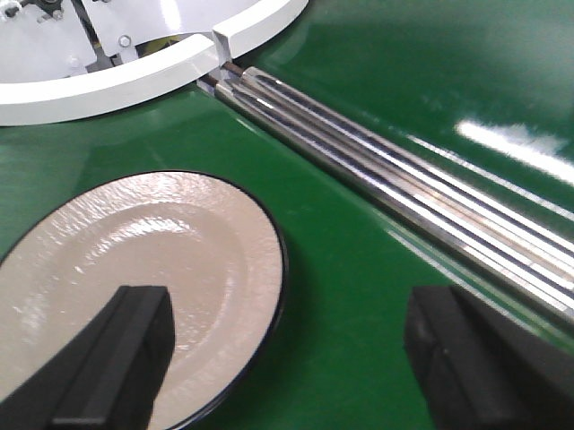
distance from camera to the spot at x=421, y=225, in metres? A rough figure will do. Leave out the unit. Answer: 0.38
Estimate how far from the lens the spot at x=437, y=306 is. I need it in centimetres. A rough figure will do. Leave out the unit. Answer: 10
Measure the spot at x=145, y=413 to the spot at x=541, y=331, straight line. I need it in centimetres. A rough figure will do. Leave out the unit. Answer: 30
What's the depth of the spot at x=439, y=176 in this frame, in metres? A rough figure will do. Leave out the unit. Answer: 0.42
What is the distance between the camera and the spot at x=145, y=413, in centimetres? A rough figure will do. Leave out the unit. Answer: 10
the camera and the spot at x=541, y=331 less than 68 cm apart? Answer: yes
